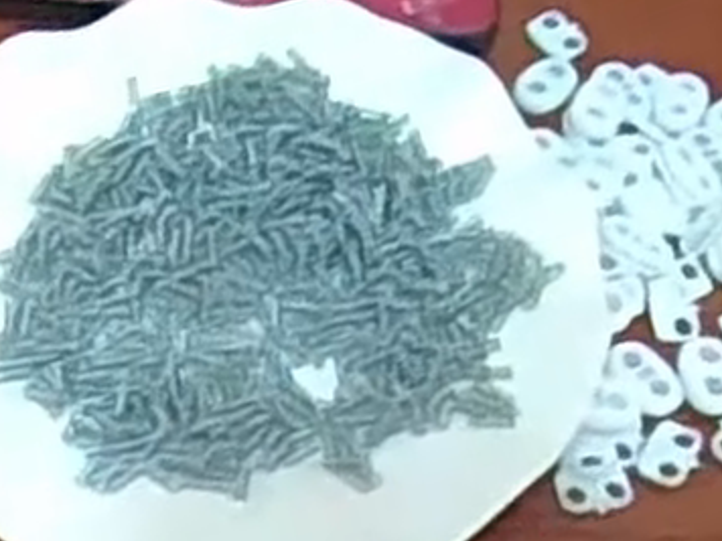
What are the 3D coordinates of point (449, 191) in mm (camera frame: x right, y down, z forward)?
(24, -22, 426)

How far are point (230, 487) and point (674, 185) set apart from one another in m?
0.161

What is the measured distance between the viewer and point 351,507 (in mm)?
370

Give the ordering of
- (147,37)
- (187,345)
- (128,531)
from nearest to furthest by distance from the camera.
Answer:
(128,531), (187,345), (147,37)

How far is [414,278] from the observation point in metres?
0.410

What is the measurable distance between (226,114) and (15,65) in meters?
0.062

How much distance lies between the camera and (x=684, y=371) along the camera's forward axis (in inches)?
16.33

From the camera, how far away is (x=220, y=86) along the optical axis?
0.436 meters

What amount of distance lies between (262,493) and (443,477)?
0.044 metres

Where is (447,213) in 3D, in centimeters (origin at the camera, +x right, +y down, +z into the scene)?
(2.3, -1.5, 42.2)

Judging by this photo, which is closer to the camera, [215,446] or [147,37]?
[215,446]

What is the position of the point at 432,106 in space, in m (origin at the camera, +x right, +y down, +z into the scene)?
(0.020, -0.047, 0.441)

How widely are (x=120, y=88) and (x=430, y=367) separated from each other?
0.405 feet

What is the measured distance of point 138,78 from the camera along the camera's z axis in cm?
43.9

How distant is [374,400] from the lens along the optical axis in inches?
15.43

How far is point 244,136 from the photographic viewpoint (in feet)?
1.406

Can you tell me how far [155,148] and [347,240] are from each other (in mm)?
60

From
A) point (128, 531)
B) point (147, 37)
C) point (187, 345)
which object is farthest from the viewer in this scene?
point (147, 37)

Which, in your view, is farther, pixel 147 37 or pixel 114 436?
pixel 147 37

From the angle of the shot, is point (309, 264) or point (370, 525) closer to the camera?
point (370, 525)

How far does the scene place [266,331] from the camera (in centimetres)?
40.3

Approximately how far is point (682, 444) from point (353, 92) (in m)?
0.133

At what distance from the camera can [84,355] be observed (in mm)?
387
